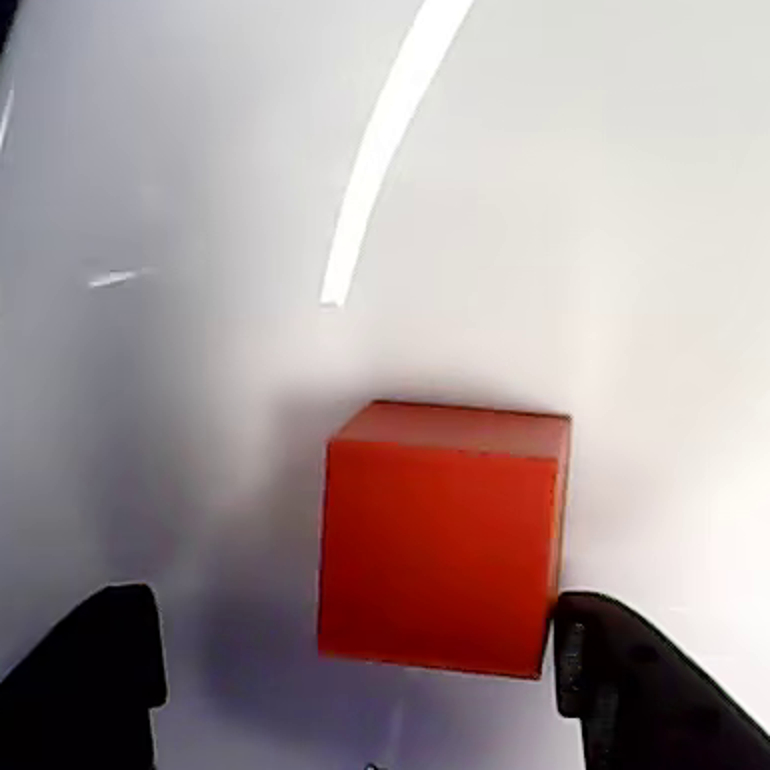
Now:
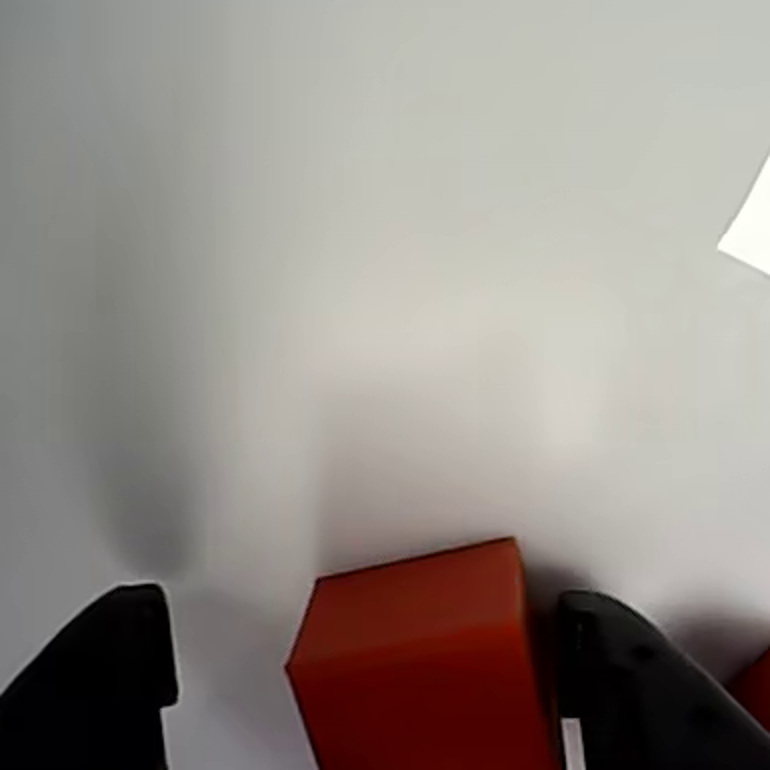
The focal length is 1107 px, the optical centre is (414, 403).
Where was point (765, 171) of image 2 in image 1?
out of view
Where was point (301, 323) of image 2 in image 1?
out of view
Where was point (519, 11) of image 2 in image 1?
out of view
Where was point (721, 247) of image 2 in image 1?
out of view
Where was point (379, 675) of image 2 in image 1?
moved
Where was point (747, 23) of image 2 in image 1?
out of view
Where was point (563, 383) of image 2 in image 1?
out of view
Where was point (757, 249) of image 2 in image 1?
out of view
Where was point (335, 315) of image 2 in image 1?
out of view
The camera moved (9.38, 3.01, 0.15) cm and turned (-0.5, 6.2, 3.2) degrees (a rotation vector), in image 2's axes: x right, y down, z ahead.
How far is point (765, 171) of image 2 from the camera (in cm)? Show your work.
Same point in image 1: out of view, so can't triangulate
Depth by eye ≈ 10.9 cm
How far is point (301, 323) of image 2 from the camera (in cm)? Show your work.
Same point in image 1: out of view, so can't triangulate
Depth by eye ≈ 11.5 cm
